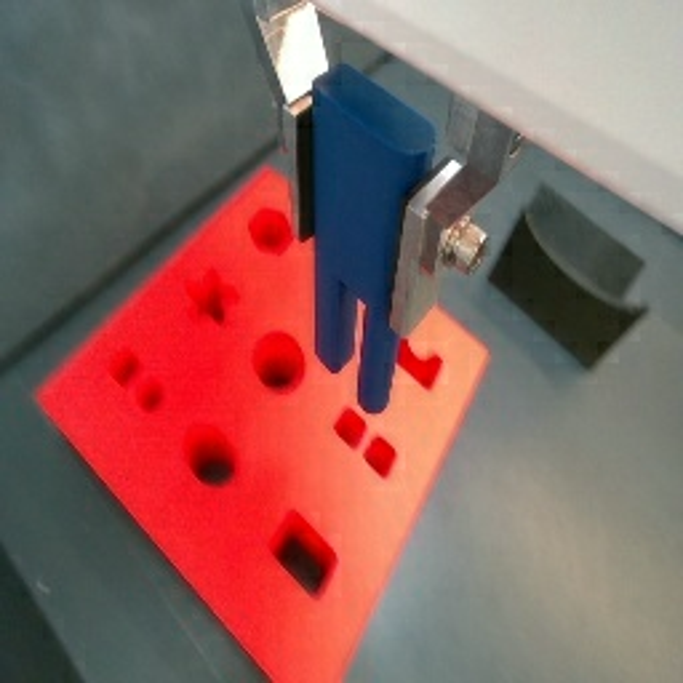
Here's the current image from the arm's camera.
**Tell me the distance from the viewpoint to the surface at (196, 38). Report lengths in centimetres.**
Maybe 39.2 cm.

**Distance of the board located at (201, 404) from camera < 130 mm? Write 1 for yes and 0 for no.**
0

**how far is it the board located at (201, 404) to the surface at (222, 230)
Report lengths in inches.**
They're about 4.6 in apart.

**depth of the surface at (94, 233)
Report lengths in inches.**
Its depth is about 13.9 in.

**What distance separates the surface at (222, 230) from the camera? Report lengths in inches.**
Looks like 13.5 in.

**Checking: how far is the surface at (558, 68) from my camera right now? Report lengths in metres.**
Depth: 0.062 m.

